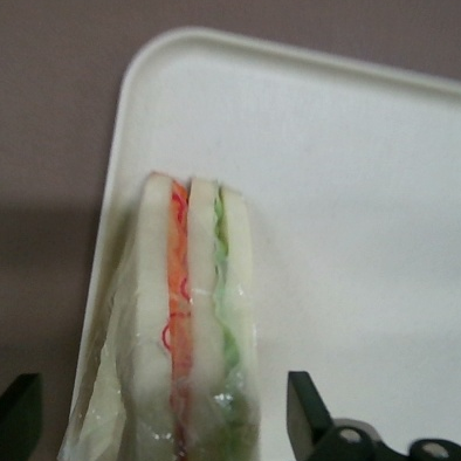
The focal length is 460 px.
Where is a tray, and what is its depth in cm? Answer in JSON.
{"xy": [424, 207], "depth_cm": 23.5}
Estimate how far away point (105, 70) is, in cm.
21.5
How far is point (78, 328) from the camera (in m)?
0.22
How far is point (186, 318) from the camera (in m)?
0.16
